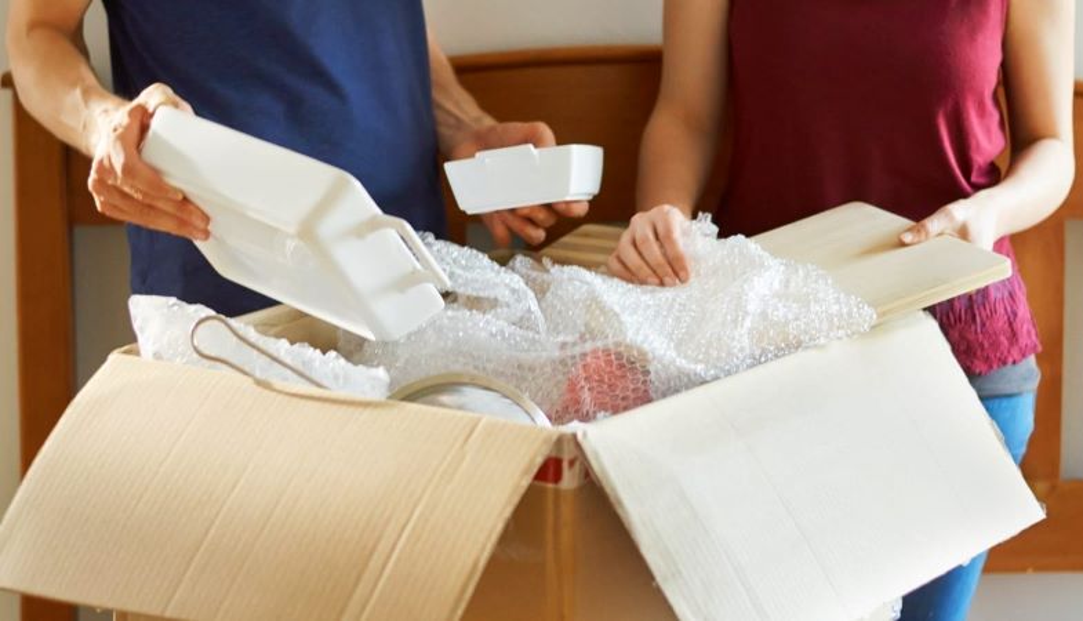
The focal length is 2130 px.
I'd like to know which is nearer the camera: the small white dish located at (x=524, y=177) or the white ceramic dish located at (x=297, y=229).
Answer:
white ceramic dish
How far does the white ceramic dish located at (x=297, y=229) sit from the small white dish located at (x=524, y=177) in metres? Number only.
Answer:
0.27
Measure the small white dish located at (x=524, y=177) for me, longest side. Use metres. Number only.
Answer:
0.12
